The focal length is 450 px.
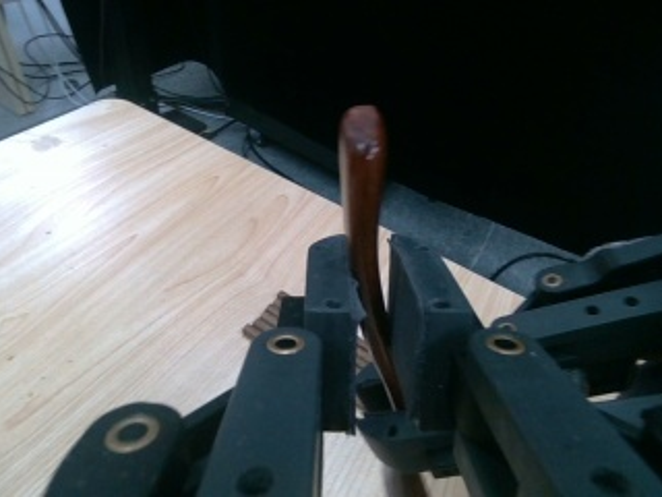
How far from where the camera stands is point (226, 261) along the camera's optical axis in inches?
13.38

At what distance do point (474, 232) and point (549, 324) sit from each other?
1.214 metres

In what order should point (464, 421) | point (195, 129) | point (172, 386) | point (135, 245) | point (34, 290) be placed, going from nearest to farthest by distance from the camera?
point (464, 421) → point (172, 386) → point (34, 290) → point (135, 245) → point (195, 129)

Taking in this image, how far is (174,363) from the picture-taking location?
0.906 ft

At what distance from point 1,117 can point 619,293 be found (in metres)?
1.741

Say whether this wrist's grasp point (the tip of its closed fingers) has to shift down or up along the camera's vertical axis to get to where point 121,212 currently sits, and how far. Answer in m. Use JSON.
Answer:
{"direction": "up", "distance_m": 0.037}

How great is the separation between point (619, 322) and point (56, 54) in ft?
6.666

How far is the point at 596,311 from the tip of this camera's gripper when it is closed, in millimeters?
61

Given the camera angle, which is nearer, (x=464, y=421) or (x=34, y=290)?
(x=464, y=421)

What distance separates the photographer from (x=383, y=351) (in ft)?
0.327

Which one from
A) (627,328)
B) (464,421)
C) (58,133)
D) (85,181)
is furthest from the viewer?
(58,133)

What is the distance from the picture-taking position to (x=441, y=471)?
0.114 m

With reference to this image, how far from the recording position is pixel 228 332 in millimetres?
297

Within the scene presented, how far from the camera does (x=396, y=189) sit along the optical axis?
136.1 centimetres

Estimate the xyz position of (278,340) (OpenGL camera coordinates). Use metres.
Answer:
(-0.009, -0.015, -0.072)

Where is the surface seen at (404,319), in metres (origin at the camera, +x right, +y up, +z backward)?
(0.014, -0.014, -0.088)

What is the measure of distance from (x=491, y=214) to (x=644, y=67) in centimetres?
46.0

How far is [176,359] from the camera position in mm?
278

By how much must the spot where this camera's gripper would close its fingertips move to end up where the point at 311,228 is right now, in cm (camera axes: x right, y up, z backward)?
(-2.4, 2.4, -26.5)

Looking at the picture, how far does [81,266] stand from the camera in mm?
316

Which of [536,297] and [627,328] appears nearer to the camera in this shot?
[627,328]

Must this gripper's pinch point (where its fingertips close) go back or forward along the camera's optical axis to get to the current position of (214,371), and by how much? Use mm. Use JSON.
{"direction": "forward", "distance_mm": 163}

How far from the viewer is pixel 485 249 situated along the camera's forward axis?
1.234 meters

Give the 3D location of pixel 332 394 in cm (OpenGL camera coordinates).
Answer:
(0.0, -2.5, -7.8)

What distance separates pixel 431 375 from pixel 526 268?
123.5cm

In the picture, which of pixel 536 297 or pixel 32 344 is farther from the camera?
pixel 32 344

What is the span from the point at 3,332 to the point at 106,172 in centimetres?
16.6
